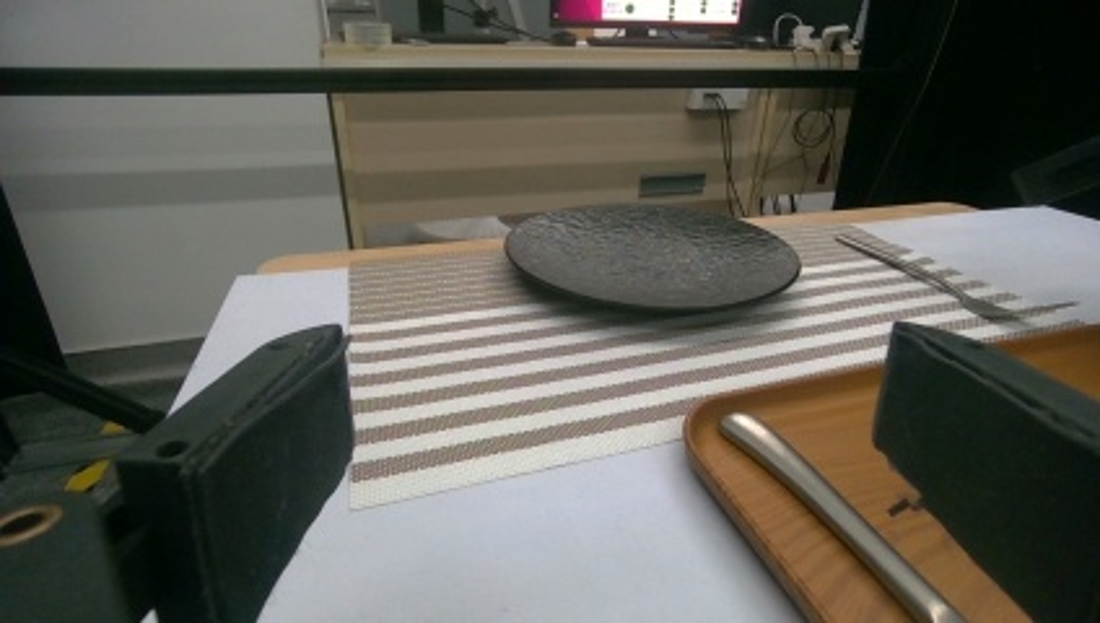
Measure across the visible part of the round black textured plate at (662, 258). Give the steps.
Physical size ≈ 19.9 cm
Opposite edges: (509, 258), (797, 258)
Size in pixels = 797 - 509 = 288 px
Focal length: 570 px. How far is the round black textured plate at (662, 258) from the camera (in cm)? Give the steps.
Depth = focal length · physical size / size in pixels = 570 · 19.9 / 288 = 39.4 cm
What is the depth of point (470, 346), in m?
0.32
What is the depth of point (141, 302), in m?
1.30
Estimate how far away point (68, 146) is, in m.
1.13
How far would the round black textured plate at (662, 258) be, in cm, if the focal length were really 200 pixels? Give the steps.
Depth = focal length · physical size / size in pixels = 200 · 19.9 / 288 = 13.8 cm
